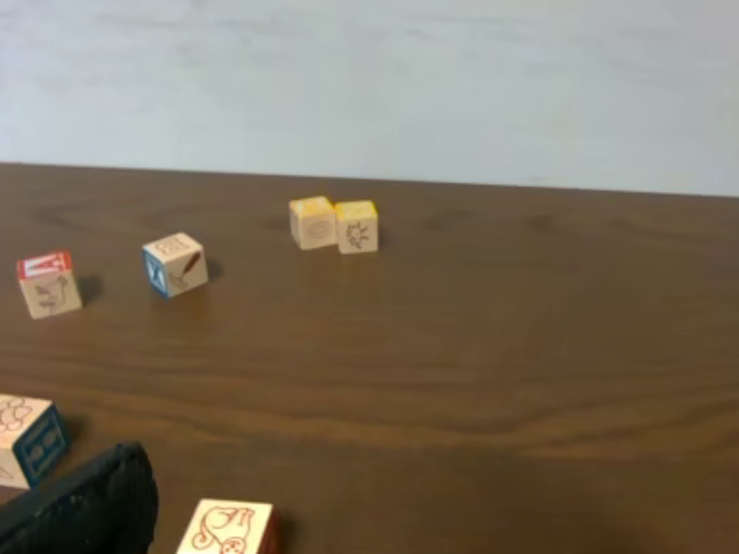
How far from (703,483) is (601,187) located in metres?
0.365

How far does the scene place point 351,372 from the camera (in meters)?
0.376

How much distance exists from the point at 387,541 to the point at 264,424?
9.8 centimetres

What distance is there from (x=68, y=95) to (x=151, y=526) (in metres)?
0.610

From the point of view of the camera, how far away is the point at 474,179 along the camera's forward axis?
0.611m

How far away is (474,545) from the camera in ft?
0.897

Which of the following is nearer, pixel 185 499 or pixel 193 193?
pixel 185 499

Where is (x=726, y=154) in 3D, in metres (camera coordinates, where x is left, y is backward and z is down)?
(-0.345, -0.562, -0.118)

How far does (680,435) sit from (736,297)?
6.57 inches

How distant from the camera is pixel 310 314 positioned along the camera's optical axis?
1.405ft

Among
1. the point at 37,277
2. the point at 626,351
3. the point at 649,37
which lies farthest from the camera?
the point at 649,37

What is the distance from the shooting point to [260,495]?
0.997ft

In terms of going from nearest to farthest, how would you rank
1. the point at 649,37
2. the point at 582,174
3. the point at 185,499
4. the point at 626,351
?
1. the point at 185,499
2. the point at 626,351
3. the point at 649,37
4. the point at 582,174

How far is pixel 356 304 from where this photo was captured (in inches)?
17.25

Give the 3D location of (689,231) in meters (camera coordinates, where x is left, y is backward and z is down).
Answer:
(-0.283, -0.520, -0.040)

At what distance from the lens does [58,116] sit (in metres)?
0.633

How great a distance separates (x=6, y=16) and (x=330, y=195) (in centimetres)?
32.1

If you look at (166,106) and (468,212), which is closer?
(468,212)

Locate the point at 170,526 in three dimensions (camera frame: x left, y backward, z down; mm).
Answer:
(87, -293, 111)

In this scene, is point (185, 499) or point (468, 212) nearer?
point (185, 499)

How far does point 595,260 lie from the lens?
480 millimetres

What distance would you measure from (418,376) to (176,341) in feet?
0.505

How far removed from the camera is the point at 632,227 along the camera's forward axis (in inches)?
20.81
